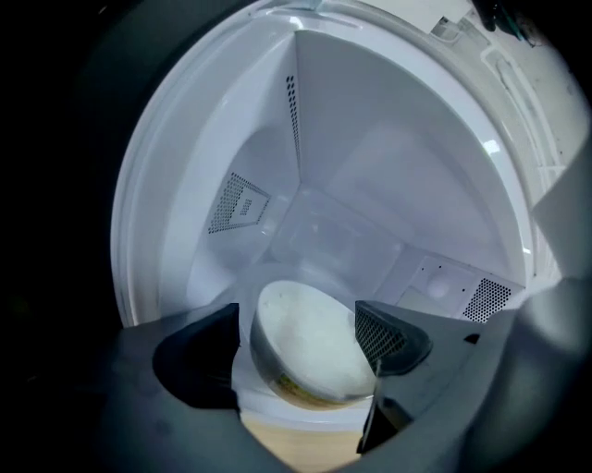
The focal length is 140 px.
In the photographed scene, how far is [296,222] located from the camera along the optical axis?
284 millimetres

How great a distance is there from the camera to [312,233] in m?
0.29

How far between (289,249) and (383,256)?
210 mm

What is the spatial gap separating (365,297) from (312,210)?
0.763ft

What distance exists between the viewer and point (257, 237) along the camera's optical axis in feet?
0.73

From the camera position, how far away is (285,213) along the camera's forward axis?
0.28m

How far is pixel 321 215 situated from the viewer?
0.28 meters

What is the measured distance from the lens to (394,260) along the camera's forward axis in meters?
0.28

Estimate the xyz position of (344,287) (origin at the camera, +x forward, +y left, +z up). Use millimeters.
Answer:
(286, -102, -115)

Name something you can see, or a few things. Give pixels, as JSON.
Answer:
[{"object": "pale bowl", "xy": [310, 347]}]

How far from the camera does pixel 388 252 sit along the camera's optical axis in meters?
0.28

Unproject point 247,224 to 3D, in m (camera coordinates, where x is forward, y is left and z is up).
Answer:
(0.173, 0.064, 0.013)

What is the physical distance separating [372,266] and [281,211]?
0.761 ft

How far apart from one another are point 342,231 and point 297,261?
11.6cm

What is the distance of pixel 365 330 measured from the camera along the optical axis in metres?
0.07
